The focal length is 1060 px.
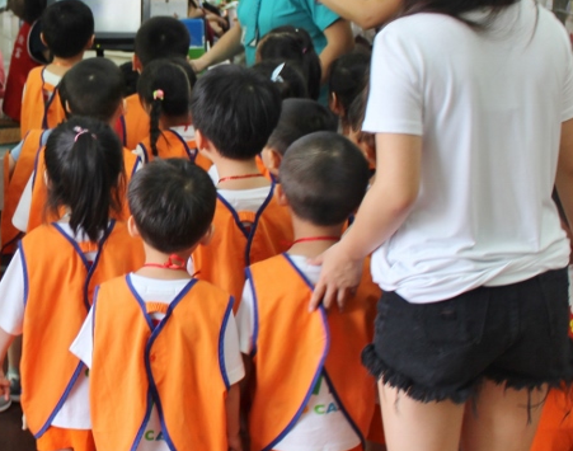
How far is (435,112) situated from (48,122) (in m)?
1.93

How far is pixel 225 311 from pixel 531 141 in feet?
2.17

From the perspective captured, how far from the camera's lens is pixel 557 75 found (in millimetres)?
1754

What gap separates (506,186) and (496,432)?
43 centimetres

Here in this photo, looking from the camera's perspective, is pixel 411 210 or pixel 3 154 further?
pixel 3 154

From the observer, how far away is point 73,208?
223cm

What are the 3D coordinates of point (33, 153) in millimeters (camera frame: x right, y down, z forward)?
(-716, -205, 2988)

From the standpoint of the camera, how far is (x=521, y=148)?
67.4 inches

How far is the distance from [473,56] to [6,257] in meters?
2.14

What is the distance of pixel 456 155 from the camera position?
1677 millimetres

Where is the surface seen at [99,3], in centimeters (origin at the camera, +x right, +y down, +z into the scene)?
(-93, -110, 522)

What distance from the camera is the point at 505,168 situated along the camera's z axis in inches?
67.1

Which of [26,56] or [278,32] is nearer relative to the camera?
[278,32]

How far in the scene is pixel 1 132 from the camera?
400 cm

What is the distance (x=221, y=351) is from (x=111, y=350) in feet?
0.69

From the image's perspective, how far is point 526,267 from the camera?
171 centimetres

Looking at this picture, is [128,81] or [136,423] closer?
[136,423]

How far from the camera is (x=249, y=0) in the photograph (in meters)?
3.66

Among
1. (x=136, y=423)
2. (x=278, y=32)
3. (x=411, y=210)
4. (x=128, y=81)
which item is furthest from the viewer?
(x=128, y=81)

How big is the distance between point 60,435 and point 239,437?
1.31 ft

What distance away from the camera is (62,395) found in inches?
87.8

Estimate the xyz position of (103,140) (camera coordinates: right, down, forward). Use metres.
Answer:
(-0.39, -0.18, 2.28)

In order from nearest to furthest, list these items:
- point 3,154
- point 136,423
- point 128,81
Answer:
point 136,423 → point 3,154 → point 128,81
